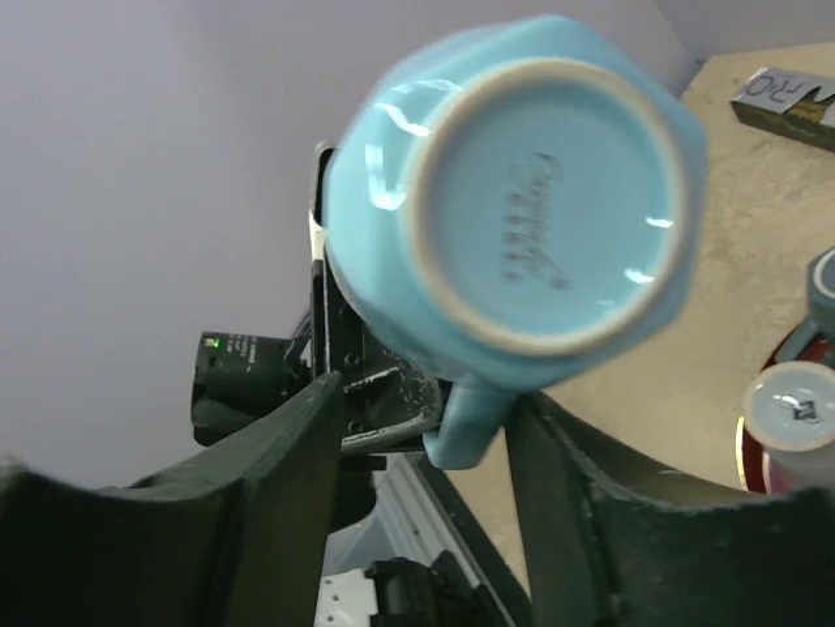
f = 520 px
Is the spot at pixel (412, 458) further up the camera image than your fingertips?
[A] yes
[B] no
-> B
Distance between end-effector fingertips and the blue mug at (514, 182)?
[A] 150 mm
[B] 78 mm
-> B
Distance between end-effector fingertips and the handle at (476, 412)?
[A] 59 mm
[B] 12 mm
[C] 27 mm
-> C
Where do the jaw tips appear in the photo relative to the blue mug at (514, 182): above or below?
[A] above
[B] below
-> B
